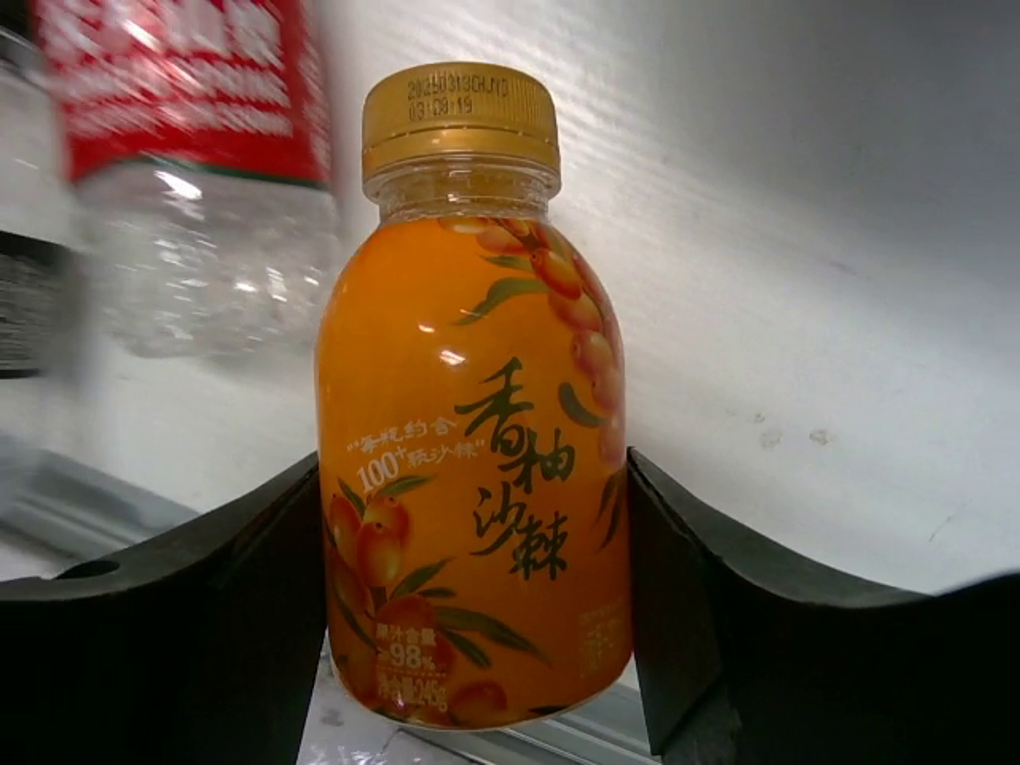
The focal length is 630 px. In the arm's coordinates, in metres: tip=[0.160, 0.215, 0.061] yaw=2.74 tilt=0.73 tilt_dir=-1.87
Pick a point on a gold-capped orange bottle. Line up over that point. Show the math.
Gold-capped orange bottle: pixel (480, 480)
Spot straight below the gripper: (484, 461)
Gap right in the picture ≈ 0.006 m
Gap up in the picture ≈ 0.010 m (as if seen from straight overhead; perspective puts the point's pixel below the landing spot)
Picture right, in the arm's axes = (cos(yaw), sin(yaw)) = (cos(2.74), sin(2.74)) = (-0.920, 0.391)
Picture up, in the arm's axes = (-sin(yaw), cos(yaw)) = (-0.391, -0.920)
Move = gap right × picture right + gap up × picture up = 0.006 × (-0.920, 0.391) + 0.010 × (-0.391, -0.920) = (-0.009, -0.007) m
New position = tip + move = (0.160, 0.215) + (-0.009, -0.007) = (0.151, 0.208) m
Distance to move = √((-0.009)² + (-0.007)²) = 0.011 m
Lined up before the move (within 0.02 m)? 0.011 < 0.02, so yes
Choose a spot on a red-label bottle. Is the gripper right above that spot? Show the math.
Red-label bottle: pixel (177, 160)
Spot straight below the gripper: (484, 461)
Gap right in the picture ≈ -0.066 m
Gap up in the picture ≈ 0.068 m
Picture right, in the arm's axes = (cos(yaw), sin(yaw)) = (cos(2.74), sin(2.74)) = (-0.920, 0.391)
Picture up, in the arm's axes = (-sin(yaw), cos(yaw)) = (-0.391, -0.920)
Move = gap right × picture right + gap up × picture up = -0.066 × (-0.920, 0.391) + 0.068 × (-0.391, -0.920) = (0.034, -0.088) m
New position = tip + move = (0.160, 0.215) + (0.034, -0.088) = (0.194, 0.127) m
Distance to move = √(0.034² + (-0.088)²) = 0.094 m
Lined up (within 0.02 m)? 0.094 ≥ 0.02, so no
